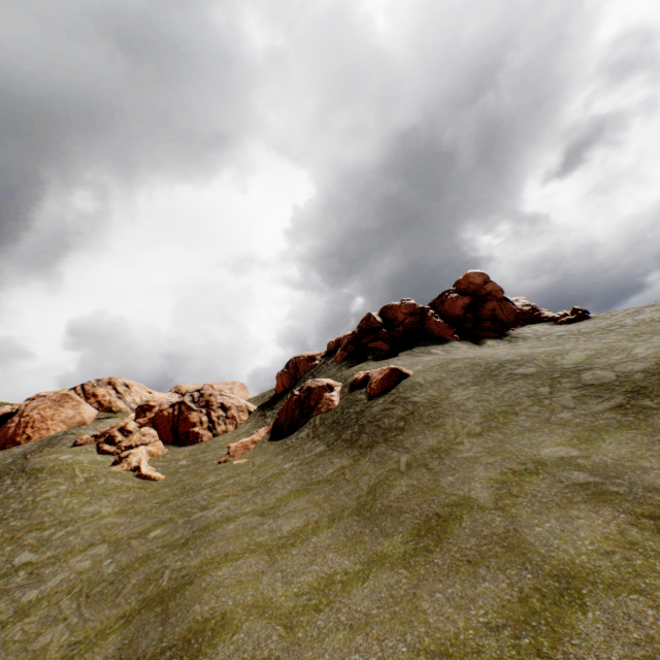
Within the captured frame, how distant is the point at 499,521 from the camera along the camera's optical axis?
855 cm

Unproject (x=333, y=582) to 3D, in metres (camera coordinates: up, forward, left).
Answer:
(-6.26, 8.19, -0.09)

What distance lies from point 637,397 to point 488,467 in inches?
263

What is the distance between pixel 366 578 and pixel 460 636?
2625 millimetres

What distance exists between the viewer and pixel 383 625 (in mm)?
6555

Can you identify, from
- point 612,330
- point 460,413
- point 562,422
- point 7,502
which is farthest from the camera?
point 612,330

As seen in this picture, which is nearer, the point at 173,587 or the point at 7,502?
the point at 173,587

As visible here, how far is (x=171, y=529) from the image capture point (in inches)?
556

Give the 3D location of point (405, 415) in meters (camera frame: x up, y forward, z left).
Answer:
(-4.31, 16.70, -3.84)

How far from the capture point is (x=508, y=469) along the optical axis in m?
10.6

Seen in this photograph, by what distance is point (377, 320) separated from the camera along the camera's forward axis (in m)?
32.0

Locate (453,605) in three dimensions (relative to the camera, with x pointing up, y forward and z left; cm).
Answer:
(-553, 661, -247)

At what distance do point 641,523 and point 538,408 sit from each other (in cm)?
682

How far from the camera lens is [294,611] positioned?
24.7 feet

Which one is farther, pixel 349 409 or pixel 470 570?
pixel 349 409

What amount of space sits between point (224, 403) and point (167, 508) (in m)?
19.8

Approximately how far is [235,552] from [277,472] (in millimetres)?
6656

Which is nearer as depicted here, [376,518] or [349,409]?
[376,518]

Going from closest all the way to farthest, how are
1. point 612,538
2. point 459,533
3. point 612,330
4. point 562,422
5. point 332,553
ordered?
point 612,538 < point 459,533 < point 332,553 < point 562,422 < point 612,330

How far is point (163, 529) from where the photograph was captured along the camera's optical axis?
47.6 ft

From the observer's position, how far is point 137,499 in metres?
19.2

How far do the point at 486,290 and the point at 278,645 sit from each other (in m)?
35.9

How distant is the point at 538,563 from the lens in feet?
23.1
